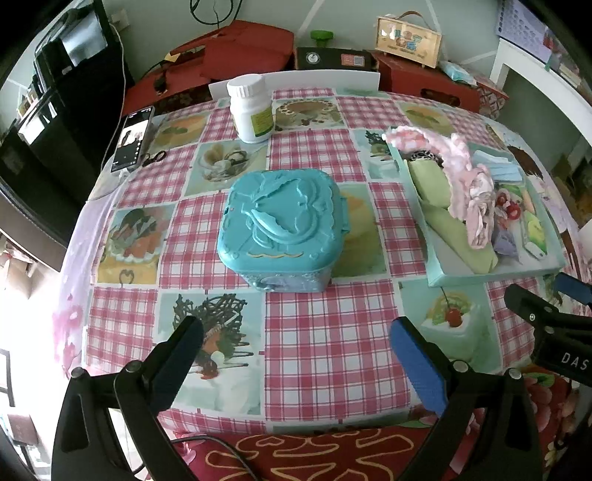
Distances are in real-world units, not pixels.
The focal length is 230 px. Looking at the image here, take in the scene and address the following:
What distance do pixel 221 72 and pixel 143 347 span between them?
1.813 feet

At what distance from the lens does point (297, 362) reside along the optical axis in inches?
6.87

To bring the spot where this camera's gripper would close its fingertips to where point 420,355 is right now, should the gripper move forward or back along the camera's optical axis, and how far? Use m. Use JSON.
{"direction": "back", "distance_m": 0.057}

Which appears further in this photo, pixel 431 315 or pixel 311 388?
pixel 431 315

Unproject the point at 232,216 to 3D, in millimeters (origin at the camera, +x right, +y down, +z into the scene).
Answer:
(-42, -25, 145)

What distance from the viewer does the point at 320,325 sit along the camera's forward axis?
190mm

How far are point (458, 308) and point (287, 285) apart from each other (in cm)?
17.3

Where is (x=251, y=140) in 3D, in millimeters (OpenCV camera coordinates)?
(-65, -168, 302)

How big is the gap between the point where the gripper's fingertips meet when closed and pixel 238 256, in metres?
0.048

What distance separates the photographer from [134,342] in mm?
186

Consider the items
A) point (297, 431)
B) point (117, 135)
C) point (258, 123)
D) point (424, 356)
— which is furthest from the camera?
point (117, 135)

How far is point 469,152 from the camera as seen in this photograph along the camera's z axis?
0.187 metres

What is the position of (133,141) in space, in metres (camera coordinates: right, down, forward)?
(-0.315, -0.220, 0.318)

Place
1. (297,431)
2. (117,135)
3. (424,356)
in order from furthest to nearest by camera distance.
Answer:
1. (117,135)
2. (297,431)
3. (424,356)

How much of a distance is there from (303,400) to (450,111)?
594 mm

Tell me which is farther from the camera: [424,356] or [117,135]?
[117,135]

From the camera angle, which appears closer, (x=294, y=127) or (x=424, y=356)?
(x=424, y=356)

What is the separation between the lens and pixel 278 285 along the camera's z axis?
0.179m

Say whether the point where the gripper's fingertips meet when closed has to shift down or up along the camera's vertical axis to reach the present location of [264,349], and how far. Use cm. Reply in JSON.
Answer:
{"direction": "down", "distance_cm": 4.7}

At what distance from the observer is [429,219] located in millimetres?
214

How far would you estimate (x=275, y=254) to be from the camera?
0.131 meters

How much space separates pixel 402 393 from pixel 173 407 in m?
0.206

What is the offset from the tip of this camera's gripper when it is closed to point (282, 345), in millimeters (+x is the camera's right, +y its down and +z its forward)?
(-11, 43, 53)

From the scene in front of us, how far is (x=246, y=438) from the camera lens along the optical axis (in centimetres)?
12.8

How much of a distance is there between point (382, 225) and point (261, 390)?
19.9 centimetres

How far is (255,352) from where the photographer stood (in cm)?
18.2

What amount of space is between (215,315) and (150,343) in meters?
0.082
